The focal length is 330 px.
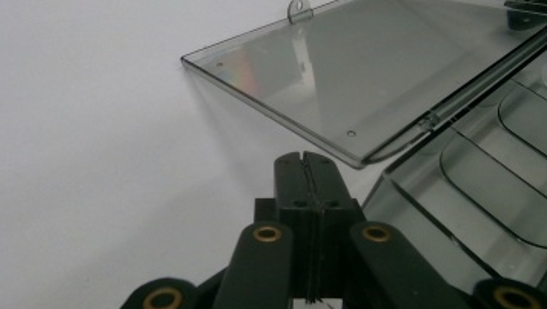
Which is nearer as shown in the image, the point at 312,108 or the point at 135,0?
the point at 312,108

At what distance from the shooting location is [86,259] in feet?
0.384

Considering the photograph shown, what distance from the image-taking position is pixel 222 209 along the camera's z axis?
135mm

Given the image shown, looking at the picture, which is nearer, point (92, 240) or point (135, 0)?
point (92, 240)

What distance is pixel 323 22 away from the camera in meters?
0.229

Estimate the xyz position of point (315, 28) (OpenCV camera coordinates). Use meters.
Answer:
(0.028, -0.084, 0.223)

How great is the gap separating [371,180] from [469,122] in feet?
0.250

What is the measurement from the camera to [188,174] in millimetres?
143

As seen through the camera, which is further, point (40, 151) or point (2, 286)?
point (40, 151)

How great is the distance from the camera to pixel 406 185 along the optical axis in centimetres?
15.3

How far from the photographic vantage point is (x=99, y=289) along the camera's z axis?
4.38 inches

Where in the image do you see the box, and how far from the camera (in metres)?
(481, 208), 0.150 metres

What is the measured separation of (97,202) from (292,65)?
0.415 ft

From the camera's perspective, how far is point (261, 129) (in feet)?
0.538

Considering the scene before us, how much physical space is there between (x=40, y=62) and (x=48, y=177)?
0.076 metres

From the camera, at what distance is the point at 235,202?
138mm

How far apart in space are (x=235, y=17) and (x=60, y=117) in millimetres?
123

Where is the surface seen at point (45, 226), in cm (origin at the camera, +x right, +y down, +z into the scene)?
(-8.5, 2.7, 12.2)
